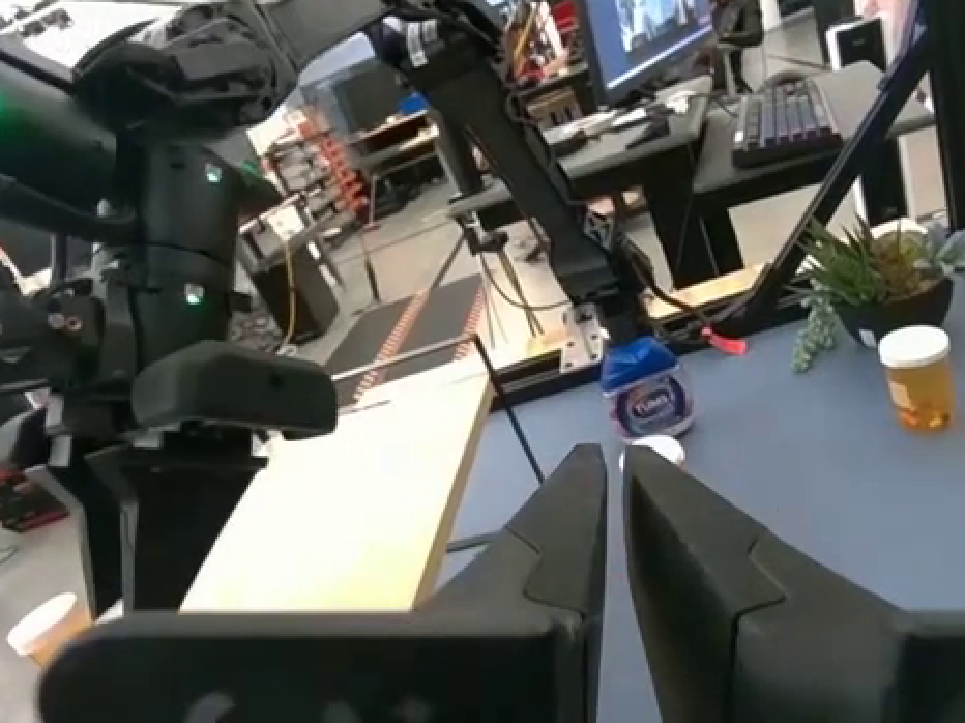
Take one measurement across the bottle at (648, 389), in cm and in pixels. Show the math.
Actual size ≈ 6.7 cm
Edge pixels: (608, 401), (683, 379)
Apparent size = √((683 - 608)² + (401 - 379)²) = 78 px
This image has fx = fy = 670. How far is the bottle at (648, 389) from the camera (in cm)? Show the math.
Depth = focal length · actual size / apparent size = 670 · 6.7 / 78 = 57.6 cm
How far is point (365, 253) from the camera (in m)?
4.59
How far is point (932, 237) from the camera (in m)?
0.56
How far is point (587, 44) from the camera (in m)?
0.83
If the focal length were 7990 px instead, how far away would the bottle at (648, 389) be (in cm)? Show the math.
Depth = focal length · actual size / apparent size = 7990 · 6.7 / 78 = 686.3 cm
